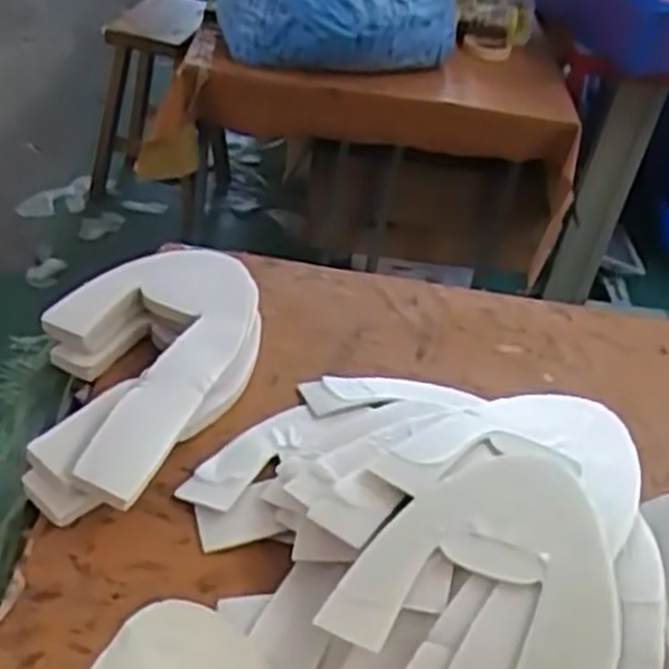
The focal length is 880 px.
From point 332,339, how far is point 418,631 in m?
0.406

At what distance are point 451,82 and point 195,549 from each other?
93.8 centimetres

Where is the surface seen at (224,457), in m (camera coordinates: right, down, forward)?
(-0.099, 0.110, 0.787)

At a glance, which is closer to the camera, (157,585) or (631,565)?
(631,565)

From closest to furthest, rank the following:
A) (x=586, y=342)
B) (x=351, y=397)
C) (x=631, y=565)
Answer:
(x=631, y=565) < (x=351, y=397) < (x=586, y=342)

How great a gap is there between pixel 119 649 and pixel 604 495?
0.375 meters

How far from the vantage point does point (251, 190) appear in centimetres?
225.8

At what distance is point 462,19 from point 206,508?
105.6 centimetres

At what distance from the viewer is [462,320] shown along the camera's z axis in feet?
3.321

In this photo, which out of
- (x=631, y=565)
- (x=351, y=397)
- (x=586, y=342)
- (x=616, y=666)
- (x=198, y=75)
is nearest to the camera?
(x=616, y=666)

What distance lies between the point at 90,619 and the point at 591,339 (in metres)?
0.624

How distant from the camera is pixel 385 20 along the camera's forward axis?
4.145 feet

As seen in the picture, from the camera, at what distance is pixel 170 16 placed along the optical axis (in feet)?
6.297

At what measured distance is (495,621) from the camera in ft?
1.974

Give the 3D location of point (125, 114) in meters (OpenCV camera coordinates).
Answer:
(-0.498, -0.525, 2.069)

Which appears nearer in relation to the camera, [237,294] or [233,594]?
[233,594]

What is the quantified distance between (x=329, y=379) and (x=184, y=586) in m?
0.275

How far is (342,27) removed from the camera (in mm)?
1312

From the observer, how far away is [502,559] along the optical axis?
24.55 inches

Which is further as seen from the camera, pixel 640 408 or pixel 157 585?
pixel 640 408

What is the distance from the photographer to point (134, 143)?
2062 millimetres

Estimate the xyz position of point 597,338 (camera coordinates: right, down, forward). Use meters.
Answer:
(0.299, 0.004, 1.007)

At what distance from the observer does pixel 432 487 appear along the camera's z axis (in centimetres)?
68.9
